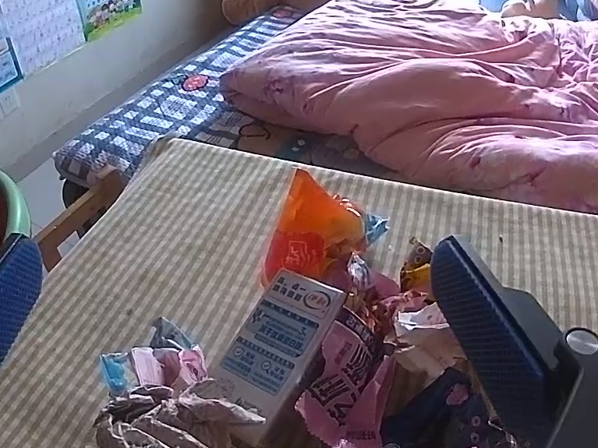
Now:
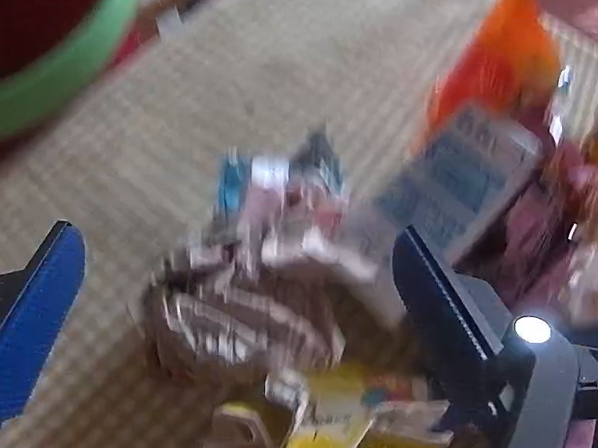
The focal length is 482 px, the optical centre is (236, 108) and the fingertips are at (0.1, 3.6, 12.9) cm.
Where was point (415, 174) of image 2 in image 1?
[248, 334]
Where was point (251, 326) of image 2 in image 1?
[170, 444]
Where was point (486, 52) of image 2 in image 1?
[290, 231]
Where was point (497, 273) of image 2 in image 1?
[332, 387]
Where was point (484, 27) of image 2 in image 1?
[281, 214]
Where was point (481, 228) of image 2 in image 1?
[307, 359]
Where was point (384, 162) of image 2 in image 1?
[238, 328]
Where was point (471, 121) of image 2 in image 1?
[284, 285]
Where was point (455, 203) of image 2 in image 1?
[283, 347]
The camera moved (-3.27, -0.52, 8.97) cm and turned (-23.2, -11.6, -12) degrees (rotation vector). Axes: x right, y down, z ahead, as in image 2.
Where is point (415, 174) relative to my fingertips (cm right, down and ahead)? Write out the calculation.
In image 1: (248, 334)
Lens distortion: too large to triangulate
Depth ≈ 20.7 cm
Right of the camera ≈ 8.2 cm
Down from the camera ≈ 3.0 cm
From the fingertips = (right, down, depth) - fingertips = (8.2, 3.0, 20.7) - (0.1, 3.6, 12.9) = (8.1, -0.6, 7.8) cm
Between the fingers? no
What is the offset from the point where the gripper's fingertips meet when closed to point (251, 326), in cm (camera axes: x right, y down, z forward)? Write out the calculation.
In image 1: (170, 444)
Lens distortion: too large to triangulate
Depth ≈ 17.7 cm
Right of the camera ≈ 0.6 cm
Down from the camera ≈ 8.7 cm
From the fingertips = (right, down, depth) - fingertips = (0.6, 8.7, 17.7) - (0.1, 3.6, 12.9) = (0.5, 5.1, 4.8) cm
Between the fingers? no
